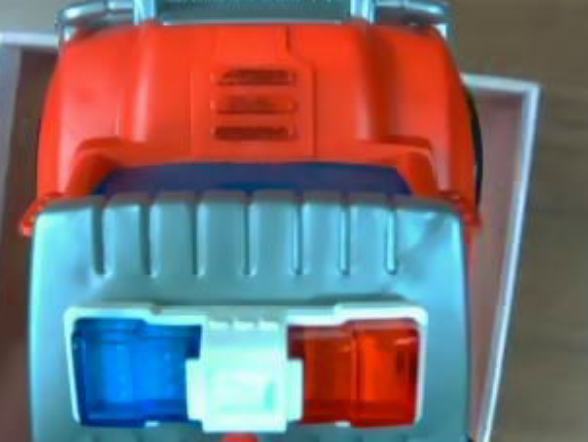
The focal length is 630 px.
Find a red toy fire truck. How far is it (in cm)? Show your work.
Location: (254, 222)
Opposite edges: (32, 274), (468, 274)
Span in the image = 468 - 32 = 436 px
Physical span ≈ 4.4 cm
Distance = focal length × physical span / span in the image = 630 × 4.4 / 436 = 6.4 cm
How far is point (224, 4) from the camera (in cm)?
8.4
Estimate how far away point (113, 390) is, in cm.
6.3
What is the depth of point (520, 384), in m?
0.291
